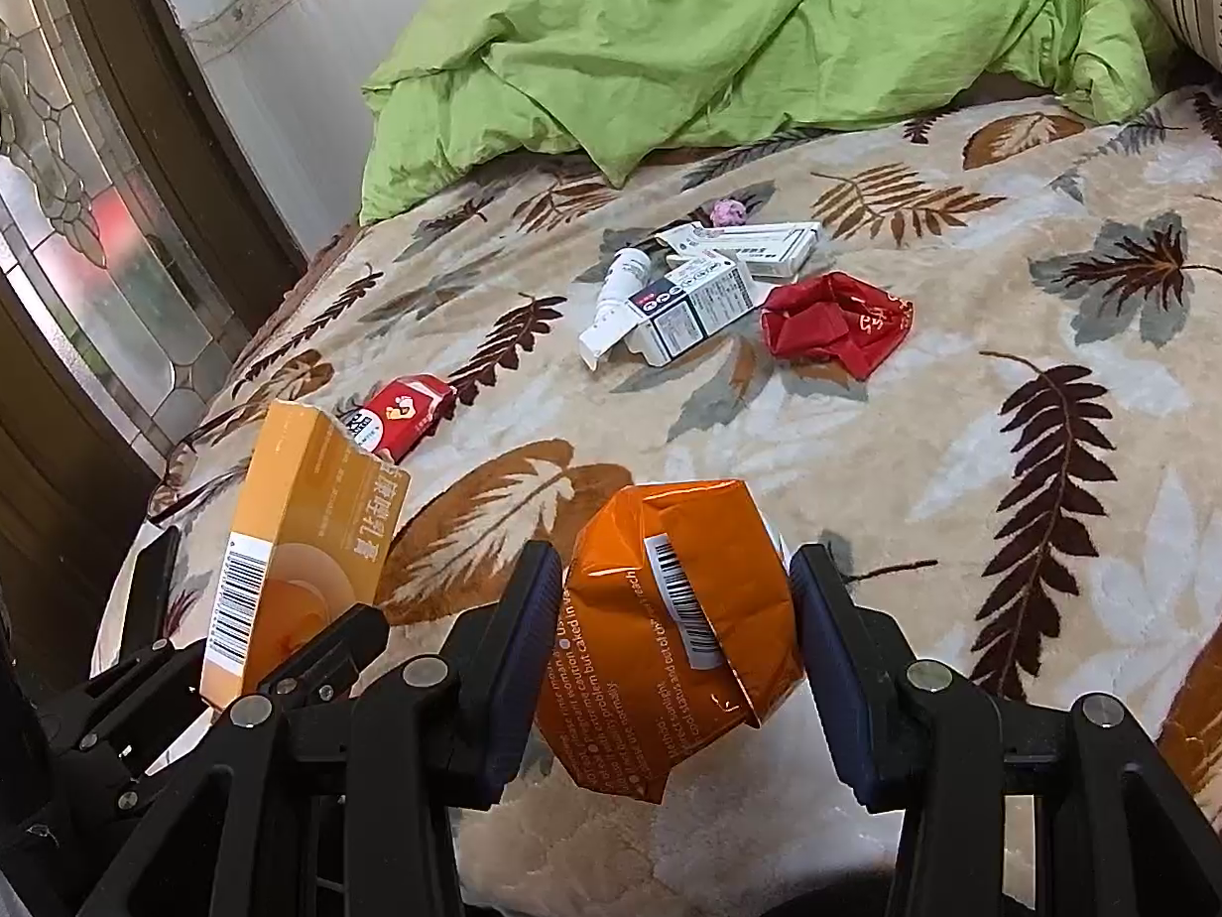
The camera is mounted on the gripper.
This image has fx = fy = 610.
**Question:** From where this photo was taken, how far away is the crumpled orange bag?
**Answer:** 0.111 m, roughly.

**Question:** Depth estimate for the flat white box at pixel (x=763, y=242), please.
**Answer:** Maybe 0.417 m.

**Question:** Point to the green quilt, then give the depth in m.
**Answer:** (x=733, y=39), 0.569 m

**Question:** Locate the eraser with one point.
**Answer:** I can't find the eraser in this picture.

